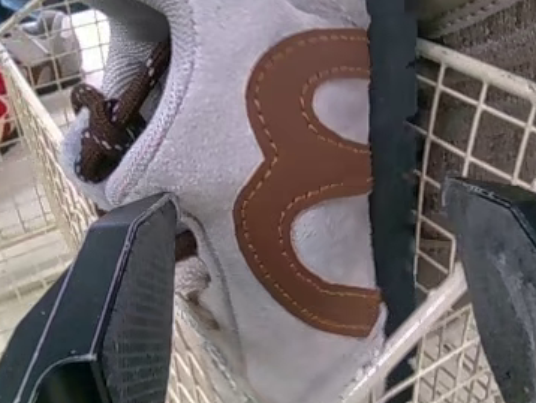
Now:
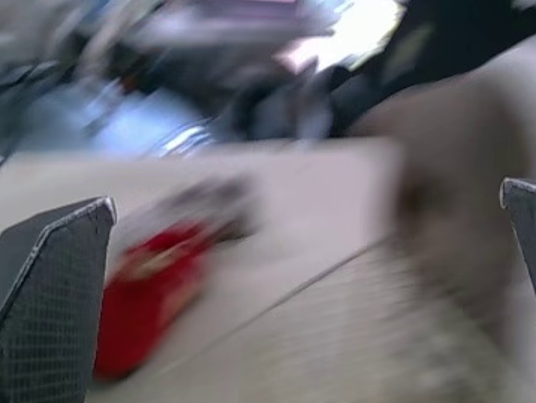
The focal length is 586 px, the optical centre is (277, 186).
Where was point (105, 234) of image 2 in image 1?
on the gripper
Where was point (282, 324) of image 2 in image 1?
hidden
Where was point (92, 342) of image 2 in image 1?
on the gripper
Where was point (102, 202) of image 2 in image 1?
on the gripper
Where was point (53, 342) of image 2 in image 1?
on the gripper
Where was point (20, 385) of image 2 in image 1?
on the gripper
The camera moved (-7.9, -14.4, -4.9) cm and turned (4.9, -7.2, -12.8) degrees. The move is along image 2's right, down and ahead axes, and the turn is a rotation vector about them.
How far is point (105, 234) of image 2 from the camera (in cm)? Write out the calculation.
In image 1: it moves with the camera, so can't triangulate
Depth ~ 10.6 cm
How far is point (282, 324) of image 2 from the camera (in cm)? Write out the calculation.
In image 1: hidden, so can't triangulate
Depth ~ 53.5 cm
